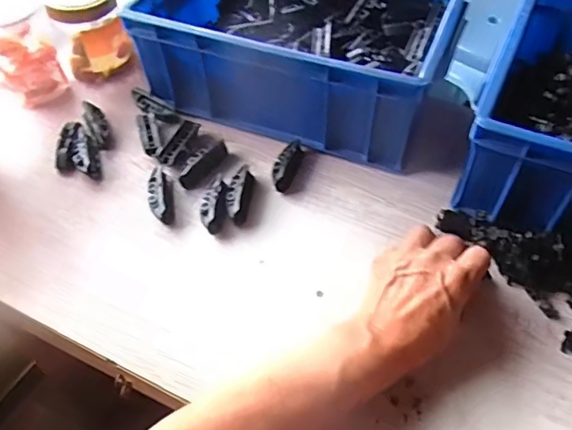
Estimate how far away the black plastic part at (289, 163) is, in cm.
56.5
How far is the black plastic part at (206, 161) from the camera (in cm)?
56.2
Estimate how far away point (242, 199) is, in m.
0.524
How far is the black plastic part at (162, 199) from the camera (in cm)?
53.3
